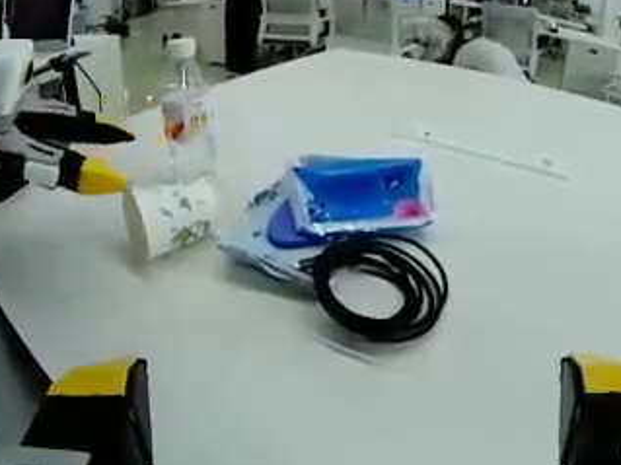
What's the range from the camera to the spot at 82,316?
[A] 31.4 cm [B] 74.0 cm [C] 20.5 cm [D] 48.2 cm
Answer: [A]
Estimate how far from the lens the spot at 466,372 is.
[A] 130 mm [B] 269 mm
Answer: [B]
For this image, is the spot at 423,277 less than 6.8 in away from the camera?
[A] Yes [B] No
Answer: [B]
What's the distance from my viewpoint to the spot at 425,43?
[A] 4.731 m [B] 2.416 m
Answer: [B]
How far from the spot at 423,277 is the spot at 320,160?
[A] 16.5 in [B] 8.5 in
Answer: [B]
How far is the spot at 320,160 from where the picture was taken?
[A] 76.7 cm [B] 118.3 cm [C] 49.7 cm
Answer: [C]
